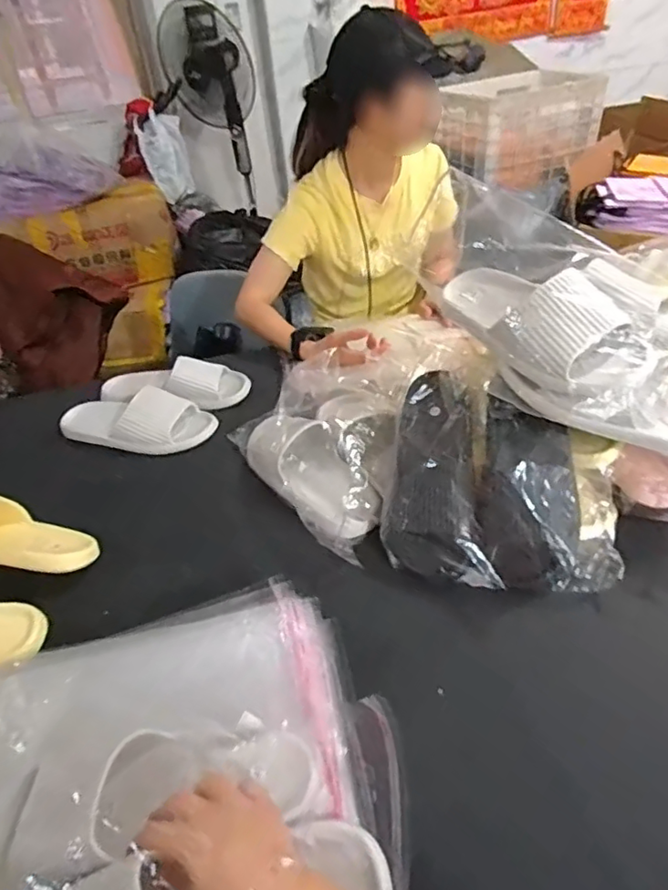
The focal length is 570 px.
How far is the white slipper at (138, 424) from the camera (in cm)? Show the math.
Opposite edges: (72, 408), (211, 437)
Physical size across the line of sight ≈ 24.0 cm
Size in pixels = sqrt((211 - 72)^2 + (437 - 408)^2) = 142 px
Distance = focal length * physical size / size in pixels = 570 * 24.0 / 142 = 96.3 cm
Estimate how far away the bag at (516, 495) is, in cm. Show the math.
Opposite edges: (380, 513), (617, 512)
Physical size across the line of sight ≈ 28.0 cm
Size in pixels = sqrt((617 - 380)^2 + (513 - 512)^2) = 237 px
Distance = focal length * physical size / size in pixels = 570 * 28.0 / 237 = 67.3 cm
